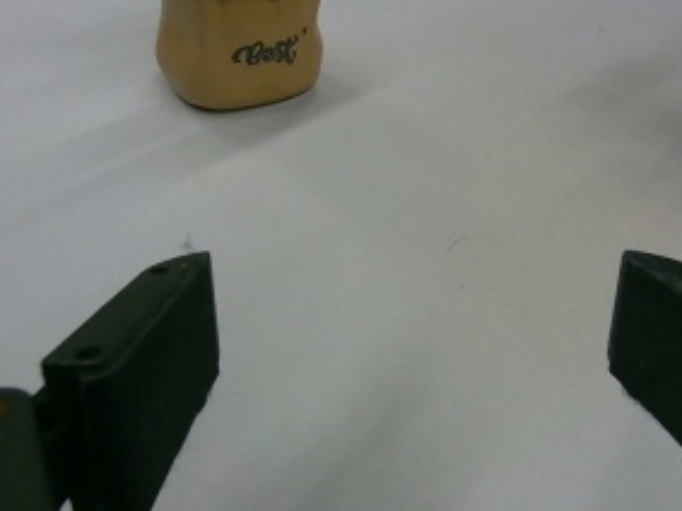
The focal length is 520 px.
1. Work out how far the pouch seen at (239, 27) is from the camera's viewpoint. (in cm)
23.4cm
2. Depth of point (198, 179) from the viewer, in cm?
23.3cm
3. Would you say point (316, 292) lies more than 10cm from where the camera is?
yes
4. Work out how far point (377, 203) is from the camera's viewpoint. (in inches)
9.2in
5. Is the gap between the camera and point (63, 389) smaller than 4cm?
no
